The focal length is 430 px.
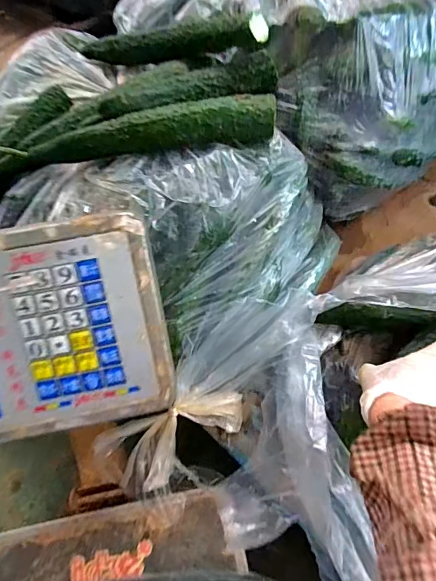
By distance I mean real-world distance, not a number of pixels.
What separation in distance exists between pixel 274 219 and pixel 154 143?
0.461ft

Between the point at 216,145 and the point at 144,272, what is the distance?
0.582 feet

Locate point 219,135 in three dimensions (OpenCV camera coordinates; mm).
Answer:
(1, -151, 417)

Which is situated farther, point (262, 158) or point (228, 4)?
point (228, 4)

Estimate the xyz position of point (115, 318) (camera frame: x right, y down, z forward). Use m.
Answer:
(-0.074, 0.020, 0.307)

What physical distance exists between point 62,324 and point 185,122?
0.229m

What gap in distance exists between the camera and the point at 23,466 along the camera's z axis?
61.4 cm

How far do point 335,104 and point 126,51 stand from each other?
259mm

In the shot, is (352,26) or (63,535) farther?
(63,535)

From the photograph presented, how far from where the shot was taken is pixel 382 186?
20.99 inches

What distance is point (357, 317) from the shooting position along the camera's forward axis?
47.1cm

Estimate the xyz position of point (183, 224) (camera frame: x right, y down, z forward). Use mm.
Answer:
(-31, -59, 381)

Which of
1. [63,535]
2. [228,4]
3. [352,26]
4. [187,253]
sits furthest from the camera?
[228,4]

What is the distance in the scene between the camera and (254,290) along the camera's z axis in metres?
0.436

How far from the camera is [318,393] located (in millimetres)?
411

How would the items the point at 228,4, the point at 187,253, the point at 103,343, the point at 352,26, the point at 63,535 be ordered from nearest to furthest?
the point at 103,343
the point at 187,253
the point at 352,26
the point at 63,535
the point at 228,4

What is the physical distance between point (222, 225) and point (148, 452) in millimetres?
274

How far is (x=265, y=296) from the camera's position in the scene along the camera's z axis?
17.35 inches

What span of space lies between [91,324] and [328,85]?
0.361 meters

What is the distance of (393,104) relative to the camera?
470mm

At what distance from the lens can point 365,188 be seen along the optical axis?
1.747 ft

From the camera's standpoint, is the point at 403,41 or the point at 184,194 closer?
the point at 184,194

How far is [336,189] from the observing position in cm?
52.8
